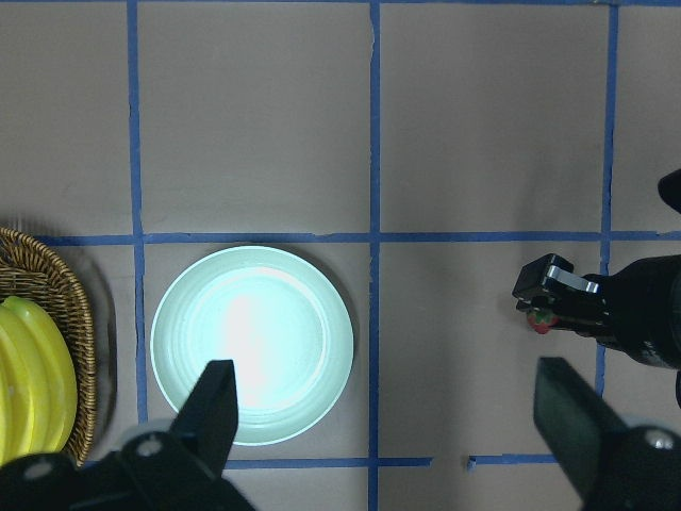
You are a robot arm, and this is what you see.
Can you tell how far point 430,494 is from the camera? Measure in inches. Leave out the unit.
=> 20.8
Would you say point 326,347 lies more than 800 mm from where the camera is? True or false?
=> False
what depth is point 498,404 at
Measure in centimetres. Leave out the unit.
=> 52.4
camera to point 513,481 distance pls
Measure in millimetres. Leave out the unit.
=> 531
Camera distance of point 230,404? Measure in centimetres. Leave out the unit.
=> 14.0
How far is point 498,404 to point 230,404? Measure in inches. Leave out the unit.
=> 17.5
